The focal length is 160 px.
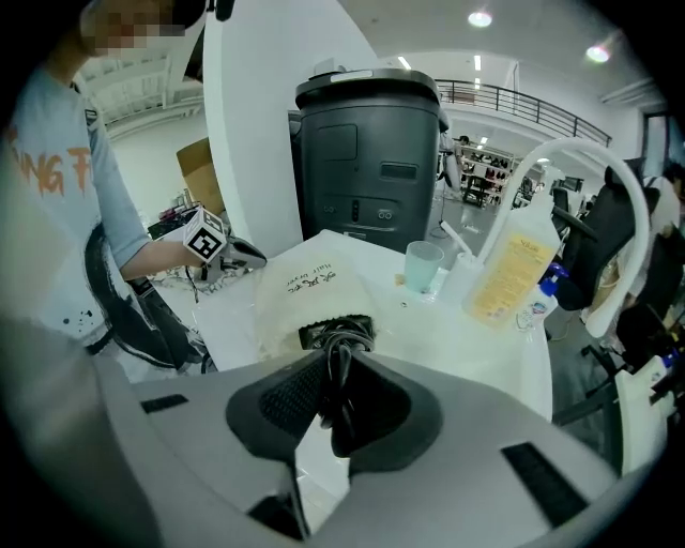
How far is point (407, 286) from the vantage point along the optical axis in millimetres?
372

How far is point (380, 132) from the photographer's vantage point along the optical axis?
418 mm

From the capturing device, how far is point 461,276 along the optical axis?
0.907 feet

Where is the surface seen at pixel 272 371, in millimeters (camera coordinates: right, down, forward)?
(-36, 51, 71)

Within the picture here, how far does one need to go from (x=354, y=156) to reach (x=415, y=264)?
0.43 m

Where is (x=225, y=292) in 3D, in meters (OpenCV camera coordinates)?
(-0.293, 0.052, 0.351)

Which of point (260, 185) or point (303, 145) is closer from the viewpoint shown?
point (260, 185)

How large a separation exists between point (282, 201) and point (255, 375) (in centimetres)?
64.3

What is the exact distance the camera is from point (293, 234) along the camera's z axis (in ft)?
2.30

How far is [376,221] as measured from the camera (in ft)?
1.98

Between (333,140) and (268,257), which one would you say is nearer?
(333,140)

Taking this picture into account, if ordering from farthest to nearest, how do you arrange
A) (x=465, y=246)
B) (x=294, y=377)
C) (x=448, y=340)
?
(x=448, y=340) → (x=465, y=246) → (x=294, y=377)

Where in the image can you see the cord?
[340, 341]

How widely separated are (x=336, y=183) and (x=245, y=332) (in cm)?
56.9

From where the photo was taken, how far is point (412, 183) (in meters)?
0.49

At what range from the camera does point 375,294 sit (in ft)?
1.33

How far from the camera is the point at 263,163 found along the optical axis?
1.502 feet

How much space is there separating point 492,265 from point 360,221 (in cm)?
48.7

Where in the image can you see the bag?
[305, 284]
